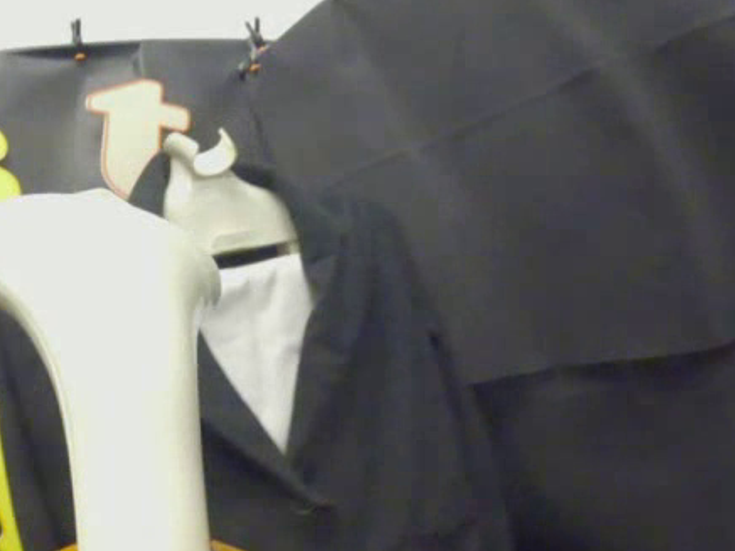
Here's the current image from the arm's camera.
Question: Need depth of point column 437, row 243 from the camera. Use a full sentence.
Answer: The camera sees point column 437, row 243 at a depth of 79.4 centimetres.

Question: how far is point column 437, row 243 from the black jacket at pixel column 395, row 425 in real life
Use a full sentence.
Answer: Measured in 3D, the distance from the black jacket at pixel column 395, row 425 to point column 437, row 243 is 40.2 centimetres.

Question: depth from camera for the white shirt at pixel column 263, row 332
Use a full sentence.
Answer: The white shirt at pixel column 263, row 332 is at a depth of 41.8 centimetres.

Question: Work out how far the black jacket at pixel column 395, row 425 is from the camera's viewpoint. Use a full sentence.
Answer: The black jacket at pixel column 395, row 425 lies at roughly 45.2 centimetres from the camera.

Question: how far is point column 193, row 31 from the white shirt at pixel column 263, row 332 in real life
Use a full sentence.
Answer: In the real scene, the white shirt at pixel column 263, row 332 and point column 193, row 31 are separated by 87.5 centimetres, point to point.

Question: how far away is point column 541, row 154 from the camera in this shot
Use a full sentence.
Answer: The estimated depth of point column 541, row 154 from the camera is 65.9 centimetres.

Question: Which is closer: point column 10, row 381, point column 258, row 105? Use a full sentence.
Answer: Looking at point column 10, row 381 and point column 258, row 105, what sits nearer the lens is point column 10, row 381.

